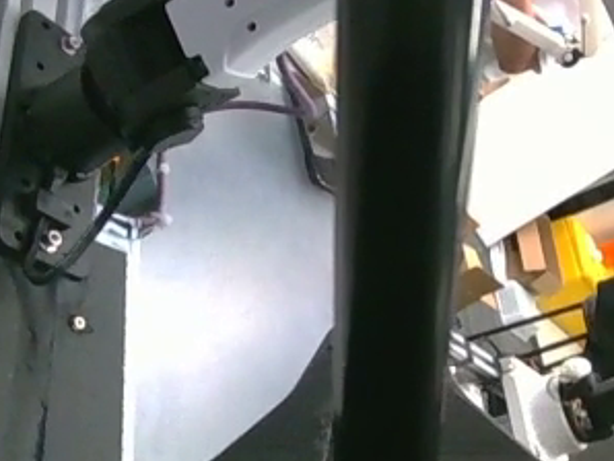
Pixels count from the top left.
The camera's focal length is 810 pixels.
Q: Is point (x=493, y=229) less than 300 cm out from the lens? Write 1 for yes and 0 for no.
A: 0
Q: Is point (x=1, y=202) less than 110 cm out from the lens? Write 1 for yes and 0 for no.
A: 1
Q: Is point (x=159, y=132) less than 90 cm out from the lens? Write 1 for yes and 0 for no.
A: 1
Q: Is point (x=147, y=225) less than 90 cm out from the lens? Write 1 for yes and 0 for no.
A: 1
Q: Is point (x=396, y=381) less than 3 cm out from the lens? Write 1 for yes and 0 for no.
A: 0
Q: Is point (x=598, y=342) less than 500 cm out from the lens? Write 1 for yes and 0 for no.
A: 1
